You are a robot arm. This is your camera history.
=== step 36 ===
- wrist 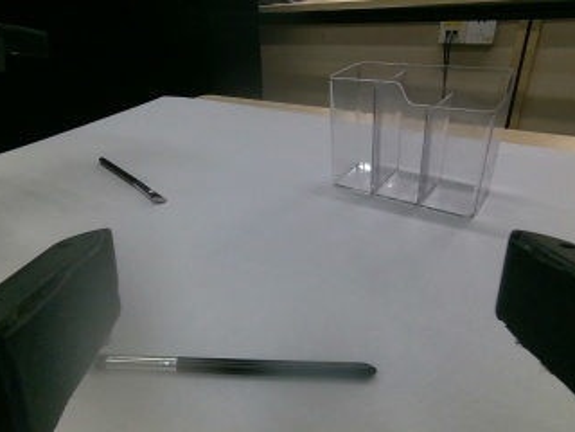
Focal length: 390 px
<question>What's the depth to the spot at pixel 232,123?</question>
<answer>22.0 inches</answer>
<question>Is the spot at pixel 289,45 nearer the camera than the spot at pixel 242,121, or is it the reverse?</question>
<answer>the spot at pixel 242,121</answer>
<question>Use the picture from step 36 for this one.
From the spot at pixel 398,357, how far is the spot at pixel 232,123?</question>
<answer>17.0 inches</answer>
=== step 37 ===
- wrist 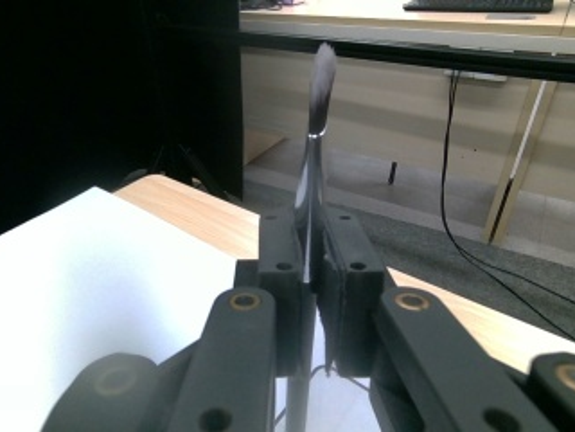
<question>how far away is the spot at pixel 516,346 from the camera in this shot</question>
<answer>13.9 inches</answer>
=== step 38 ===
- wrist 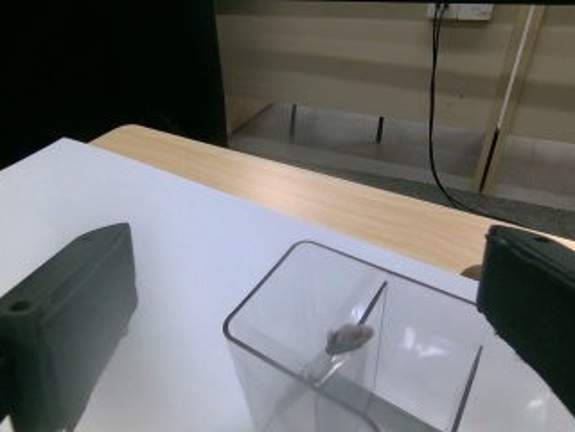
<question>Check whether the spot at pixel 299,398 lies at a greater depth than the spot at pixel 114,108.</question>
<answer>no</answer>
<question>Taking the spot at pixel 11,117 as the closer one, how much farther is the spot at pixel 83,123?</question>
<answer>6.7 inches</answer>
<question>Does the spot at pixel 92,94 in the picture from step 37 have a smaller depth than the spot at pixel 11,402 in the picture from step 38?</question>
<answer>no</answer>
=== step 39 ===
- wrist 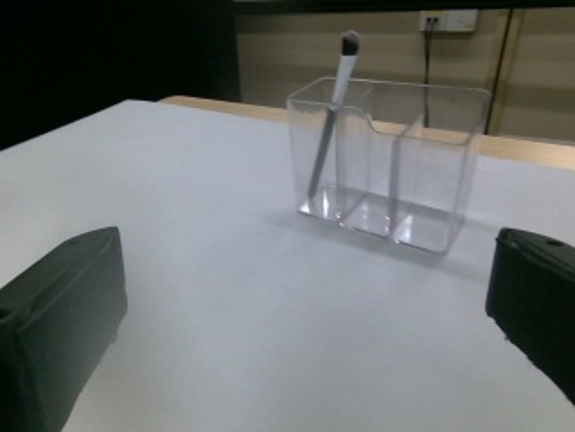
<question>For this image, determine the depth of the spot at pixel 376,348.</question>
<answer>8.7 inches</answer>
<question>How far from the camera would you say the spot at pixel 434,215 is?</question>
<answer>10.5 inches</answer>
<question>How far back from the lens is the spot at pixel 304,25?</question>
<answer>62.4 inches</answer>
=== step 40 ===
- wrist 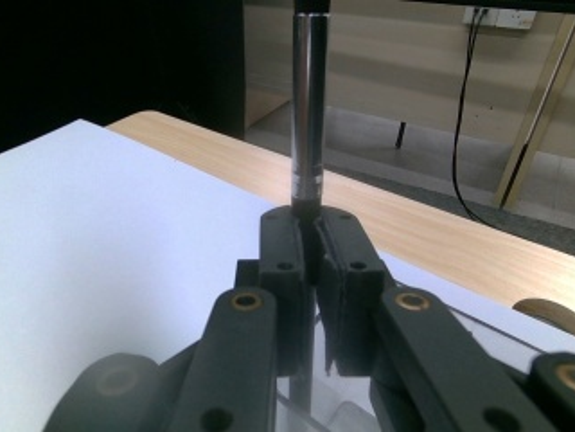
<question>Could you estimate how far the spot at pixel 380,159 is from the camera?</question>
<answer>67.1 inches</answer>
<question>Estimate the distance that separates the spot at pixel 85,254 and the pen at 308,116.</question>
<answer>10.6 inches</answer>
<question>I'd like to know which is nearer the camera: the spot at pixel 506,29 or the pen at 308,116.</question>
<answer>the pen at 308,116</answer>
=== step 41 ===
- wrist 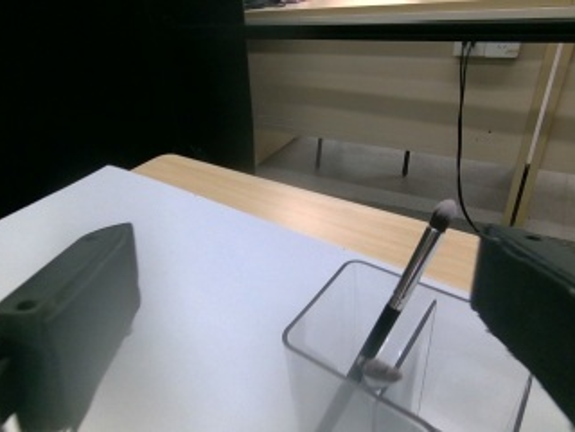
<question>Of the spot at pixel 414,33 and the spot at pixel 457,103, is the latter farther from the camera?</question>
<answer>yes</answer>
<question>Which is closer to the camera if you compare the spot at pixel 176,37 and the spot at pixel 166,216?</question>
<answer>the spot at pixel 166,216</answer>
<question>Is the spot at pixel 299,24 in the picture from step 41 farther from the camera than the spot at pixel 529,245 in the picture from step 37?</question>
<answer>no</answer>
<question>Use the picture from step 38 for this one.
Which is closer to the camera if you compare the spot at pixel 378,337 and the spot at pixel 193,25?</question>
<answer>the spot at pixel 378,337</answer>
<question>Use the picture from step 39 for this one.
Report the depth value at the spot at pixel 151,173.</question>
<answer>16.9 inches</answer>
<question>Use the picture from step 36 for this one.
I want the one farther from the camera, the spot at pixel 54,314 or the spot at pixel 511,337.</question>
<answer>the spot at pixel 511,337</answer>
